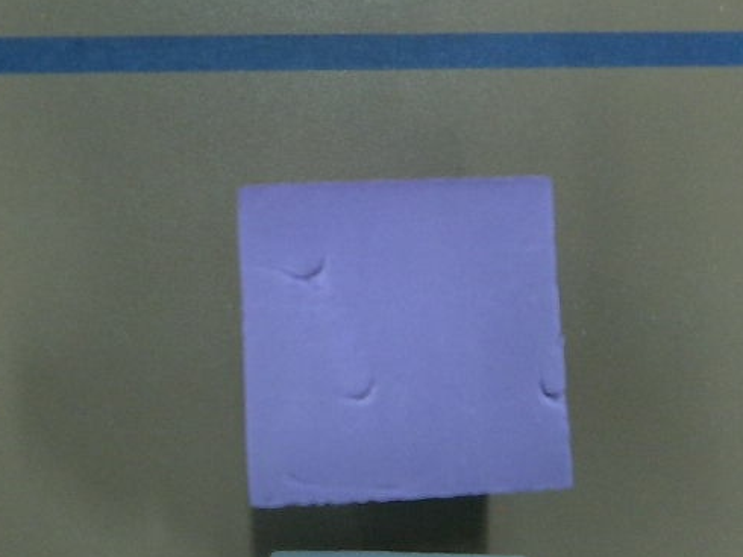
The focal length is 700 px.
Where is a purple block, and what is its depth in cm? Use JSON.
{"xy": [402, 342], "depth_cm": 13.2}
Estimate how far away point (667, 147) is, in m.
0.20
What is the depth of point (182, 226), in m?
0.19
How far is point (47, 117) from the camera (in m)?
0.19
